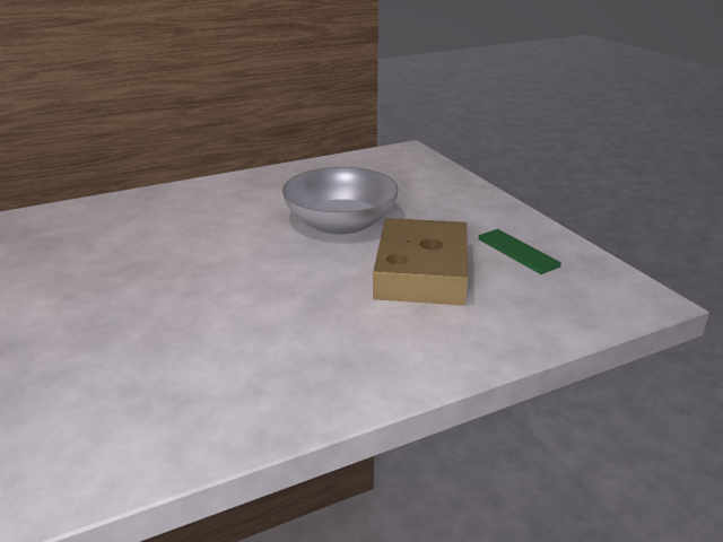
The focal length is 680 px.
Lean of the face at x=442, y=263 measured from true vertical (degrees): 90
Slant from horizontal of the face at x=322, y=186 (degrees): 54
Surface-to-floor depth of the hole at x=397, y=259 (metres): 0.011
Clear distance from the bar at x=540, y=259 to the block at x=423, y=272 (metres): 0.025
